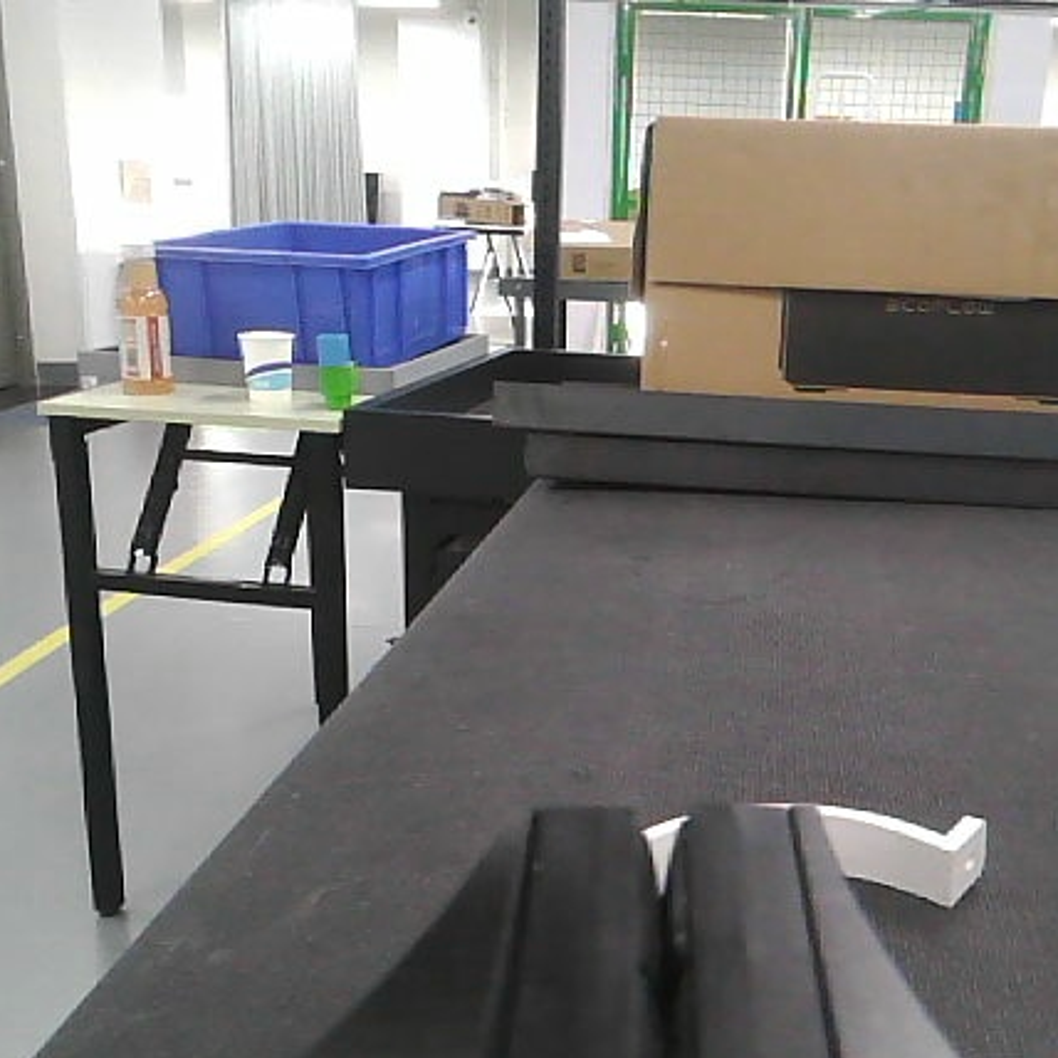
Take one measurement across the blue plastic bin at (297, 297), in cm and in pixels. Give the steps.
Actual size ~ 48.6 cm
Edges: (170, 308), (468, 284)
Apparent size = sqrt((468 - 170)**2 + (308 - 284)**2) = 299 px
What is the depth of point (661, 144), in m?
1.015
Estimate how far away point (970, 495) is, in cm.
100.9
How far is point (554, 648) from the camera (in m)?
0.674
